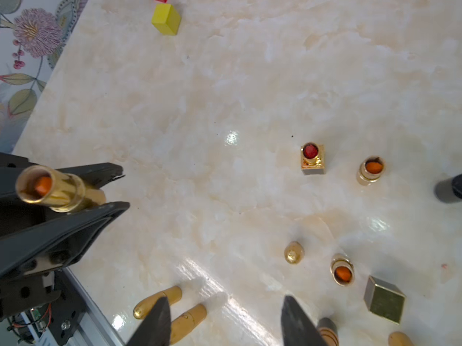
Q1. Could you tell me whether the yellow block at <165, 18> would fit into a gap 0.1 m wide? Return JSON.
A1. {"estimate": true}

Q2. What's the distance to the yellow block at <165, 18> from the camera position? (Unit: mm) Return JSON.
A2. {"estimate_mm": 368}

